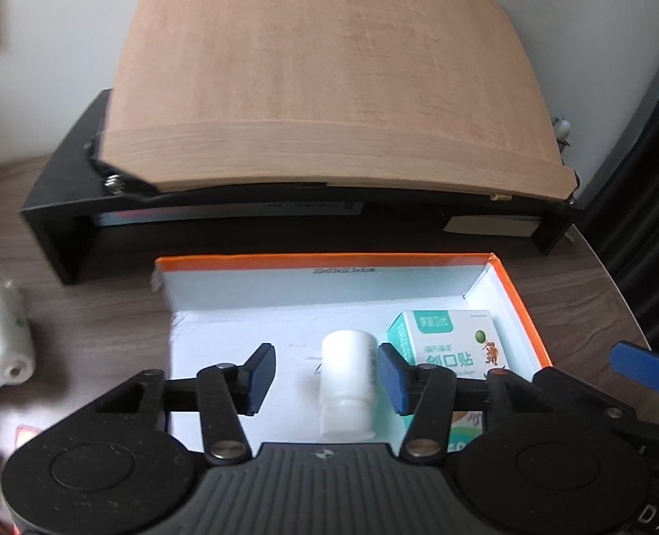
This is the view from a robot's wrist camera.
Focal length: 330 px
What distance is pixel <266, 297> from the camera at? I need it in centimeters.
It's about 20.0 cm away.
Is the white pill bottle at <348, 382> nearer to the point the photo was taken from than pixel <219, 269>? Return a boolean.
true
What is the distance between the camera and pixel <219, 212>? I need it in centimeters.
Maybe 25.2 cm.
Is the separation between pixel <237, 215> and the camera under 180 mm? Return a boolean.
false
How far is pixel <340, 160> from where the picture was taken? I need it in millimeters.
Pixel <340, 160> sits about 172 mm away.
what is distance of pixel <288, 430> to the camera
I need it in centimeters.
16.3 cm from the camera.
